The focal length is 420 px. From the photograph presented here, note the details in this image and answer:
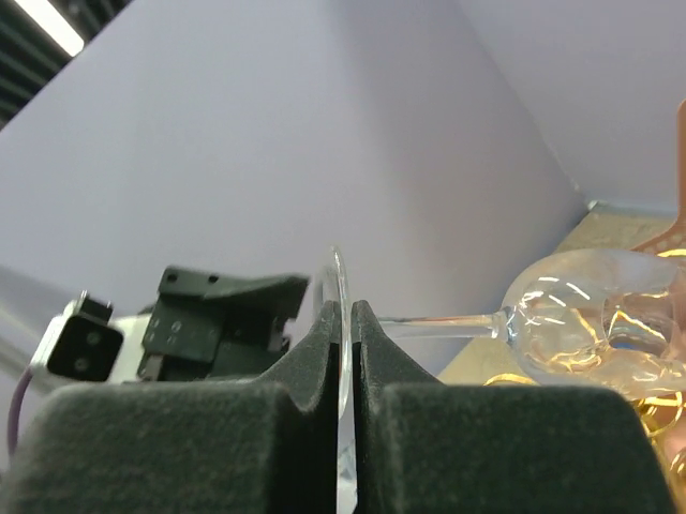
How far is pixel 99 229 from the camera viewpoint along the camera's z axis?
29.90 inches

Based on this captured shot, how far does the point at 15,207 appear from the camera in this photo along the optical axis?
72.2 cm

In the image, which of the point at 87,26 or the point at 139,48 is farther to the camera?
the point at 87,26

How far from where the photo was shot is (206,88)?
29.70 inches

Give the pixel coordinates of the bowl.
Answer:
(568, 311)

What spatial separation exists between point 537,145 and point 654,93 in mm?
284

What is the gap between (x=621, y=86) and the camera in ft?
2.268

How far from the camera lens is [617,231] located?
857 mm

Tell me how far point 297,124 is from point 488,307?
0.589 metres

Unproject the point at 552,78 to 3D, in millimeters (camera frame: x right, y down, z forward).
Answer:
(384, -350, 791)

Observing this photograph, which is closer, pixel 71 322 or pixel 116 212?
pixel 71 322

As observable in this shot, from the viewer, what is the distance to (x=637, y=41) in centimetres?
61.6

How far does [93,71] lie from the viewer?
0.710 meters

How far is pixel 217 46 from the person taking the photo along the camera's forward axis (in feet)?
2.444

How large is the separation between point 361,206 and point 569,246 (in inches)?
18.66

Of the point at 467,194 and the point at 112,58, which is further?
the point at 467,194

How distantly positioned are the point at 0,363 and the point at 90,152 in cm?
37.9

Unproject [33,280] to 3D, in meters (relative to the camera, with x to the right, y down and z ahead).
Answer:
(-0.573, 0.031, 0.752)
